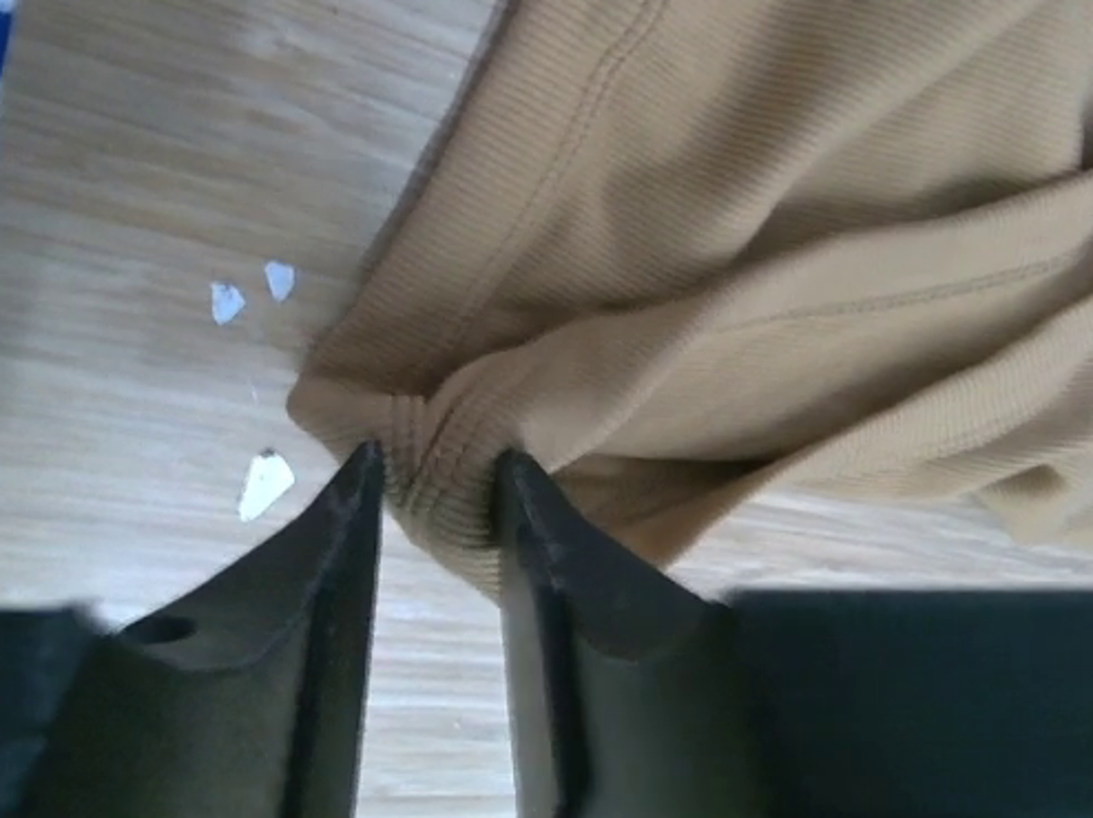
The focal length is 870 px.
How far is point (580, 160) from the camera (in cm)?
15.9
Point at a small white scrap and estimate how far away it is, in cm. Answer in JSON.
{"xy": [268, 478], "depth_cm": 17.5}
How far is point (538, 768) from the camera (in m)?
0.089
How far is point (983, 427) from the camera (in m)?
0.204
